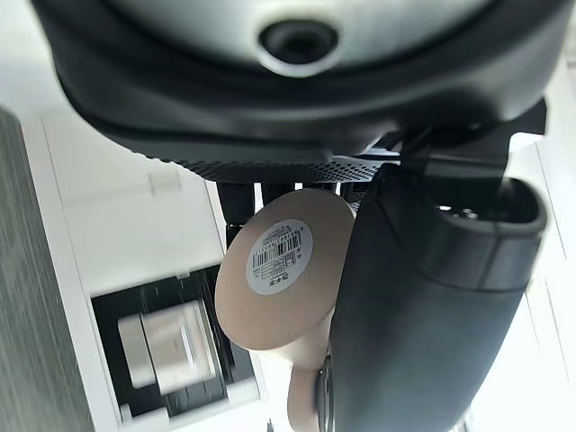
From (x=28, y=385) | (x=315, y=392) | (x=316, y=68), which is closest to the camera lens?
(x=316, y=68)

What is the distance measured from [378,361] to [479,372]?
2.3cm

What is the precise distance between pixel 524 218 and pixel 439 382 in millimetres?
42

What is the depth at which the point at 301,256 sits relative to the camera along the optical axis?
106 mm

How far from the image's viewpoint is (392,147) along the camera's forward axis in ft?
0.21

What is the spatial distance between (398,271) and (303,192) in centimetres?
7.2

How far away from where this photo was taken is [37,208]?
119.1cm

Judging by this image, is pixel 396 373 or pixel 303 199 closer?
pixel 396 373

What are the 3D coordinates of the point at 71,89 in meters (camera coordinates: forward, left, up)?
(0.051, 0.043, 0.026)

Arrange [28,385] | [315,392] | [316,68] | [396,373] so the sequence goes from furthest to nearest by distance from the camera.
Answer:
1. [28,385]
2. [315,392]
3. [396,373]
4. [316,68]

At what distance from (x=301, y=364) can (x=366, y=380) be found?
0.106ft

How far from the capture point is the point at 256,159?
66 mm

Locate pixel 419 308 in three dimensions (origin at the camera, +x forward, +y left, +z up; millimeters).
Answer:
(60, -26, -18)

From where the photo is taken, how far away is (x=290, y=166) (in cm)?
8.9

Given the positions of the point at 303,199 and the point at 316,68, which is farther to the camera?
the point at 303,199

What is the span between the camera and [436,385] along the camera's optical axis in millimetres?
66

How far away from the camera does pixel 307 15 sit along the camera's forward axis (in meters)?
0.04

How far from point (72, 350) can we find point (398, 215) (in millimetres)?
1617

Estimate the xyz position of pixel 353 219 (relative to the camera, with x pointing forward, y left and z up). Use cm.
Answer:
(9.9, -1.9, 0.3)

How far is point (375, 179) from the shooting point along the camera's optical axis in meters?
0.07

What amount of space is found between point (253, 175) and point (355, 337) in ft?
0.21

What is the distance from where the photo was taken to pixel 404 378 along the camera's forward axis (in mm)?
67
